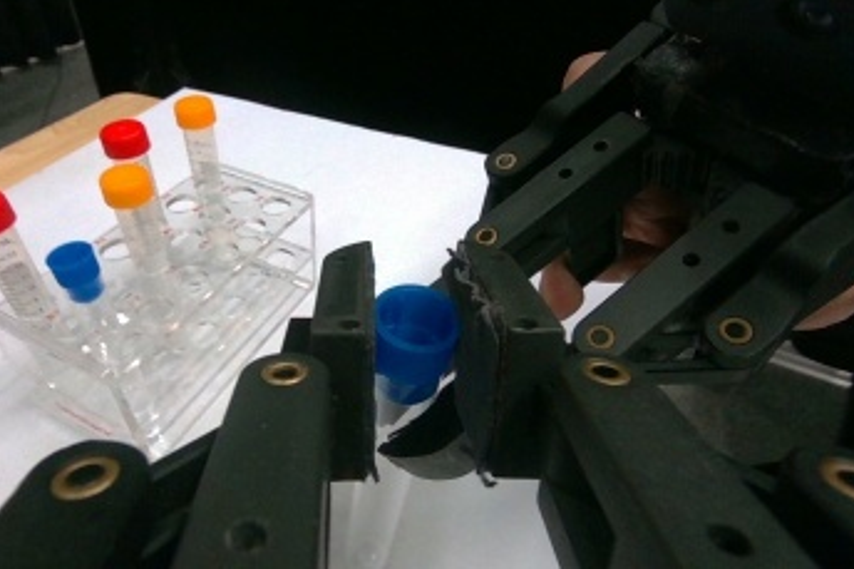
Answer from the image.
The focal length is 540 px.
In the real world, the longest dimension of the blue cap at [70, 262] is about 23 mm.
The orange cap at [127, 187] measures 20 mm across.
Of the blue cap at [70, 262] and the orange cap at [127, 187], the one farther from the camera is the orange cap.
